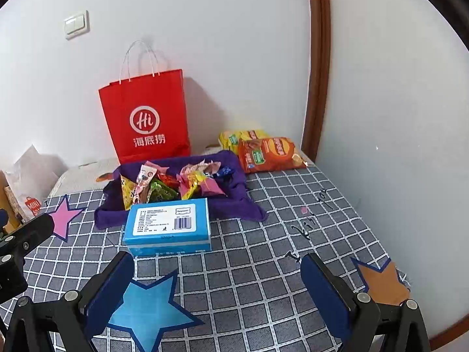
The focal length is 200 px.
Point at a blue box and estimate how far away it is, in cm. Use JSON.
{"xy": [169, 227], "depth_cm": 33.8}
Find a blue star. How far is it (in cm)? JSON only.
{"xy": [147, 312], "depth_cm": 26.7}
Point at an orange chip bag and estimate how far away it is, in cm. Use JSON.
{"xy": [265, 154], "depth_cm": 53.6}
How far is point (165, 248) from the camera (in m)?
0.344
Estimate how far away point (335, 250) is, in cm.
33.7
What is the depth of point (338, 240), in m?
0.356
